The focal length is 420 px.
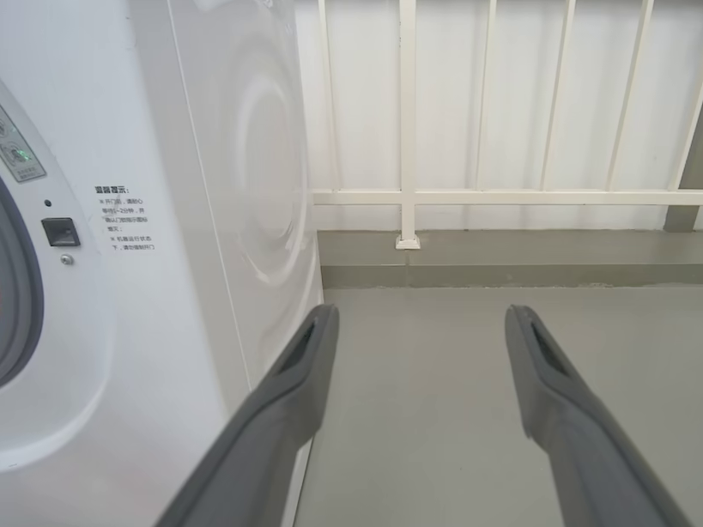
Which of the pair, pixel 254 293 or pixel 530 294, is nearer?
pixel 254 293

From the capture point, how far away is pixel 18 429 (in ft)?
1.386

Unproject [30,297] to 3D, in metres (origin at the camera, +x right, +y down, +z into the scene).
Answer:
(-0.248, 0.026, 0.353)

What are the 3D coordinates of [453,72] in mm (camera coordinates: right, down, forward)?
(253, -480, 1011)

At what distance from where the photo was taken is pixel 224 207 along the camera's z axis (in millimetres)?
359

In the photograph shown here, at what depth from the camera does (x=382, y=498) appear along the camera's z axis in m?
0.588

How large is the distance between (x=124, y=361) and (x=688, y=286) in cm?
120.8

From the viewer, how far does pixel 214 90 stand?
13.17 inches

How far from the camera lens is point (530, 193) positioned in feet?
3.408

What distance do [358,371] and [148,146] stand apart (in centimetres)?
63.1

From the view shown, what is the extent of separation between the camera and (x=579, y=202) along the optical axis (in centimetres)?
104.5

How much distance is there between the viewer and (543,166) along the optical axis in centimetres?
103.4

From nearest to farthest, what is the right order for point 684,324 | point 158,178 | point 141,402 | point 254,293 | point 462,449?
1. point 158,178
2. point 141,402
3. point 254,293
4. point 462,449
5. point 684,324

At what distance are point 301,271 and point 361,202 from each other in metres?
0.486

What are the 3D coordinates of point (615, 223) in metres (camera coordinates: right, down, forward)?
(0.790, -0.119, 1.169)

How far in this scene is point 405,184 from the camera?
1.039 m

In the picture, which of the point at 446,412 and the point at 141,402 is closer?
the point at 141,402

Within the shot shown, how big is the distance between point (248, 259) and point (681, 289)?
107.7 cm

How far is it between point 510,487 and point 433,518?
0.388ft

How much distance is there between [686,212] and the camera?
112.7 cm

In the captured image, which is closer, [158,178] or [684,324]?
[158,178]

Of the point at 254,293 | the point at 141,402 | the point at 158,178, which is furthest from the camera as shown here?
the point at 254,293

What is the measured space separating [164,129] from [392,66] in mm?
856
